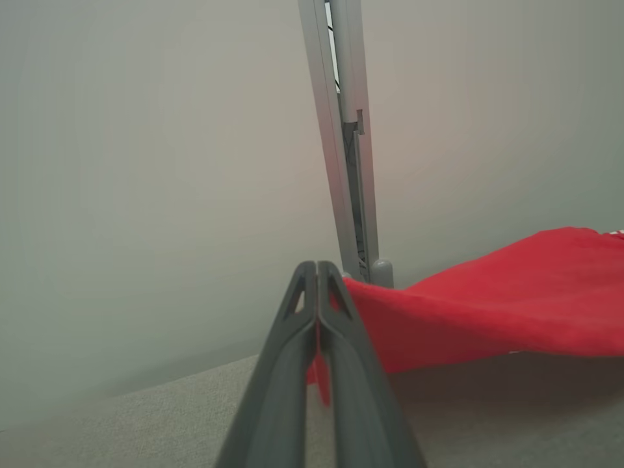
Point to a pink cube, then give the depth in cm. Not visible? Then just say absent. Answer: absent
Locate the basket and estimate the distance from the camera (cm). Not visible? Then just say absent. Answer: absent
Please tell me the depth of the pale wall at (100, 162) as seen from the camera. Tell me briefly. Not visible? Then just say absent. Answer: Close to 39.3 cm.
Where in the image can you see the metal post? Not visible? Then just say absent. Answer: (340, 129)
